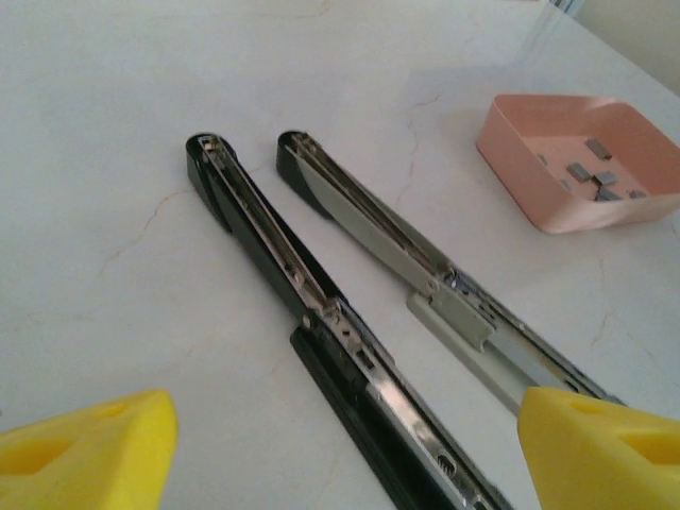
Operator: distance from camera to the point at column 460, row 240?
Robot: Approx. 0.300 meters
Operator: How far away from the viewer does the point at column 611, row 407 sit?
Robot: Approx. 0.078 meters
Operator: What distance separates the point at column 228, row 224 from the camera?
Robot: Approx. 0.248 meters
Operator: Distance, the point at column 228, row 224 to the point at column 611, row 407?
Robot: Approx. 0.212 meters
Operator: Tell me which of the point at column 367, row 468 and the point at column 554, row 392 sits nearer to the lens.
Robot: The point at column 554, row 392
Operator: How far does the point at column 363, row 102 lie from the point of view of this shot?
Robot: Approx. 0.376 meters
